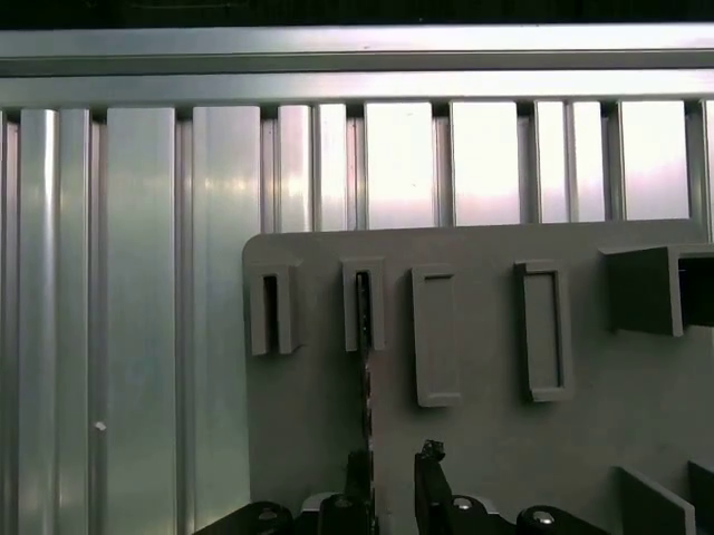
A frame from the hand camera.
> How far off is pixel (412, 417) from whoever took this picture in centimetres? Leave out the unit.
19.4
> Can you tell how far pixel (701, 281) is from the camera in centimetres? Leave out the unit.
18.2
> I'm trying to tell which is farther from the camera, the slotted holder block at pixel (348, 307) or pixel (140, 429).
pixel (140, 429)
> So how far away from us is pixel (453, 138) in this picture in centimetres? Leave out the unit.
20.3
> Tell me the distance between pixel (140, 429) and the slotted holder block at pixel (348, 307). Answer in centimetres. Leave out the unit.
11.3
